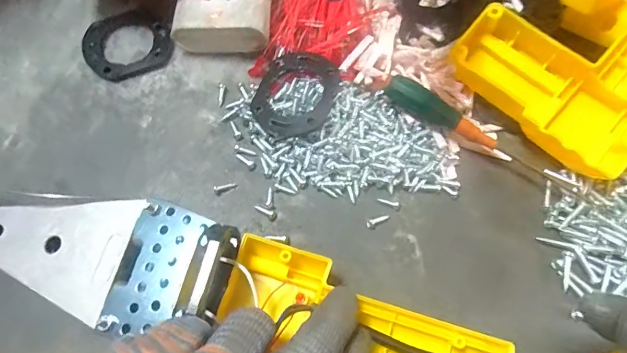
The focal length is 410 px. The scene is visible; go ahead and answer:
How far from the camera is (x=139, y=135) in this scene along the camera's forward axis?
26.0cm

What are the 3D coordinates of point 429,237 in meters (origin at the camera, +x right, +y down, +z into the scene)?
(0.070, 0.037, 0.245)

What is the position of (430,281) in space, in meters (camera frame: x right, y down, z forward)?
(0.068, 0.061, 0.239)

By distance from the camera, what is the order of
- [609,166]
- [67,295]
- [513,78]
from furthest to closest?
[513,78] → [609,166] → [67,295]

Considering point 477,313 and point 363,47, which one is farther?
point 363,47

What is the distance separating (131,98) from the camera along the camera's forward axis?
270 millimetres

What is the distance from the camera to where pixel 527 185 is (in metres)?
0.257

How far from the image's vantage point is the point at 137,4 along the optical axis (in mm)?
297

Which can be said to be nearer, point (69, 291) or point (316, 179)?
point (69, 291)

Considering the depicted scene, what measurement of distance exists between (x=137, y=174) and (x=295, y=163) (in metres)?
0.099

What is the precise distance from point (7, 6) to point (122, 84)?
113 mm

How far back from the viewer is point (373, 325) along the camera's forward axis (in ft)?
0.697

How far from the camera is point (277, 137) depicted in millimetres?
257

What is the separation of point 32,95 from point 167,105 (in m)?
0.089

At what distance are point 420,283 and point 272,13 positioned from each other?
20.2cm

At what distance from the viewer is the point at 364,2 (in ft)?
0.919

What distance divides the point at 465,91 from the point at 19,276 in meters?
0.283

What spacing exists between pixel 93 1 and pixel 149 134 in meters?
0.120

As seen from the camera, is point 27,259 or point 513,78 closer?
point 27,259

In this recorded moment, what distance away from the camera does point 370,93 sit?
0.262 m

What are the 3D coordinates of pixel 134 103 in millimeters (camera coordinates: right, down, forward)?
(-118, -48, 268)

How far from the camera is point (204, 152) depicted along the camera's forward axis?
10.18 inches

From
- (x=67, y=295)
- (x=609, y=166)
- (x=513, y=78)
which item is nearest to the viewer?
(x=67, y=295)
